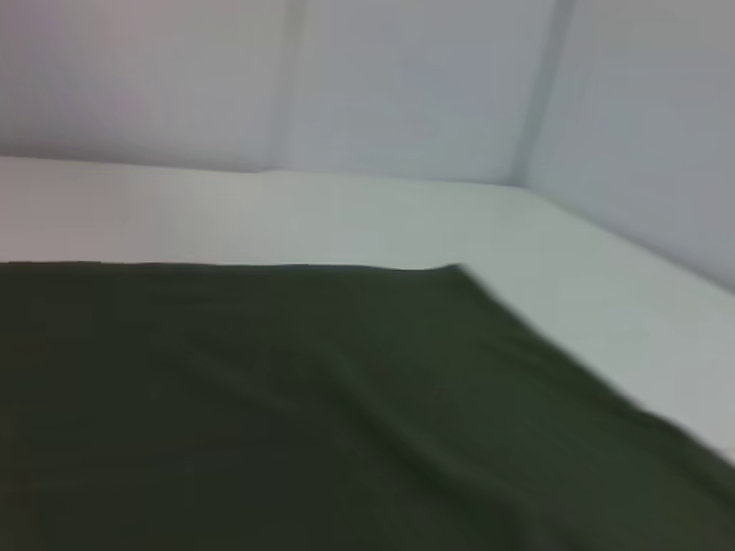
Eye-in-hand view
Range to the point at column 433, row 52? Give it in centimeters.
104.9 cm
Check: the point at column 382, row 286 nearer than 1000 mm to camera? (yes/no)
yes
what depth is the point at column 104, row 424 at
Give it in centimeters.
45.9 cm
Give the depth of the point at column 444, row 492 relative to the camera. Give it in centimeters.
46.5 cm
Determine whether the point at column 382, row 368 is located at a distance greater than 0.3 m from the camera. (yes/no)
yes
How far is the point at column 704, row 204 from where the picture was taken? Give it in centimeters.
99.8 cm
